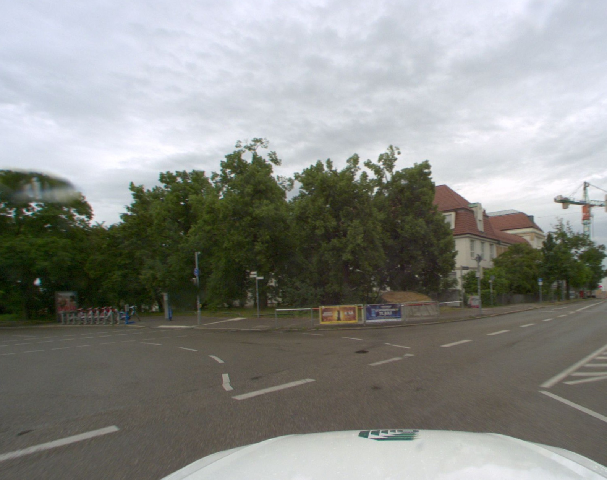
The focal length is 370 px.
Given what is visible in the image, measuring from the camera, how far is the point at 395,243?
29.8 m

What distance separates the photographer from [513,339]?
9.52 meters

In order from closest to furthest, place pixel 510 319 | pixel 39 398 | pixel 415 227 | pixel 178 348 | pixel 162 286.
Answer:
1. pixel 39 398
2. pixel 178 348
3. pixel 510 319
4. pixel 415 227
5. pixel 162 286

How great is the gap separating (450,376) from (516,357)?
2362 mm

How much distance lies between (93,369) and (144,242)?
93.6 ft

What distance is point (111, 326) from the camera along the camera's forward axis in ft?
83.8

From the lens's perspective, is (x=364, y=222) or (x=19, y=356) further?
(x=364, y=222)

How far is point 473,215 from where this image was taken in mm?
48079

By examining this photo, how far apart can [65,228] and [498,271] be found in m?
41.4

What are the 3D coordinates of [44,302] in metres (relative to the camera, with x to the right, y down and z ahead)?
(-30.72, 8.00, 53.07)

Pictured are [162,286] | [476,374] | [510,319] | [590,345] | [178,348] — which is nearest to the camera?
[476,374]

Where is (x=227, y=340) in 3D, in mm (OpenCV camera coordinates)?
(-2667, 3686, 14274)

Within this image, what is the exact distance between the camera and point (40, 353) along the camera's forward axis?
1336 cm

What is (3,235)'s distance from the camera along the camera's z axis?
3662 centimetres

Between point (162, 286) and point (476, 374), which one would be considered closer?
point (476, 374)

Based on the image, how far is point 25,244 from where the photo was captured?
113ft

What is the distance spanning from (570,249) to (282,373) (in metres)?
56.7

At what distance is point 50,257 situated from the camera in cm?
3536

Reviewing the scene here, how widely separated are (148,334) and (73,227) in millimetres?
29359

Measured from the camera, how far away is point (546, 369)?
571 cm

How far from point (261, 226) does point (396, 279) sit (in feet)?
37.1

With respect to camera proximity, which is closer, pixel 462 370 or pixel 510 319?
pixel 462 370

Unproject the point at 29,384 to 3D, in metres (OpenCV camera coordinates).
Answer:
(-5.05, 2.77, 8.08)
